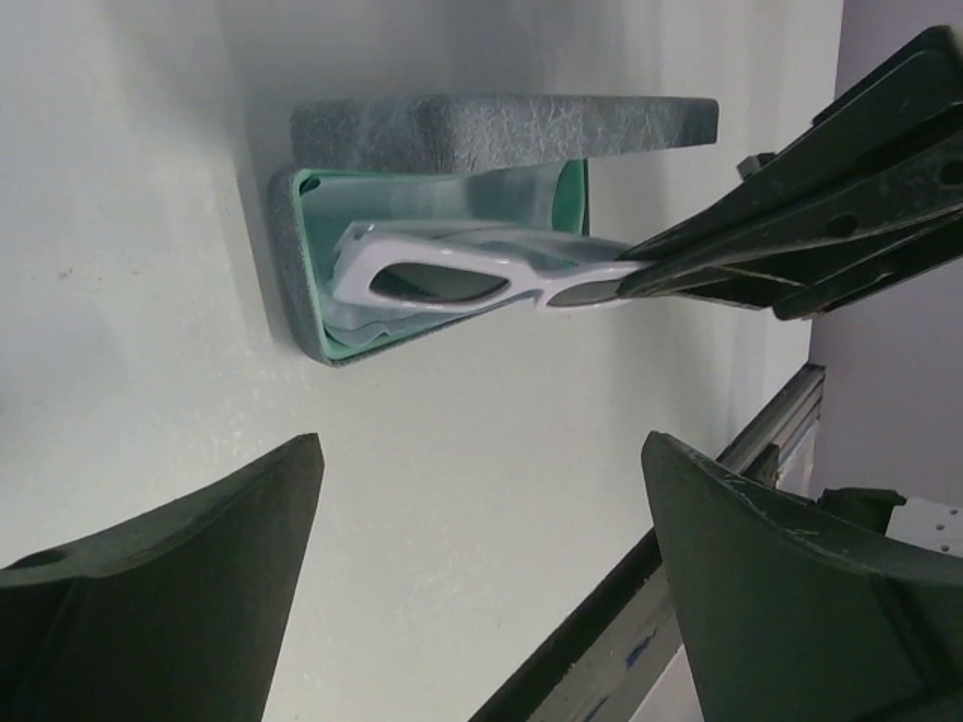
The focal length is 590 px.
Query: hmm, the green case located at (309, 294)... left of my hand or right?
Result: left
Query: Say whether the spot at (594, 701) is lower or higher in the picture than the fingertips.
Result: lower
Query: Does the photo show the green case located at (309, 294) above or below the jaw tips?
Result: above
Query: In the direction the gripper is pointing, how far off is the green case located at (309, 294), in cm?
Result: 5.9
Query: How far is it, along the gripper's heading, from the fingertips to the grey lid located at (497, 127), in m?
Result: 0.056
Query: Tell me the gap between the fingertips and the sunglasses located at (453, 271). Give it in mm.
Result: 77
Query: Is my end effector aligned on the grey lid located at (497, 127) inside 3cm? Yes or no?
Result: no
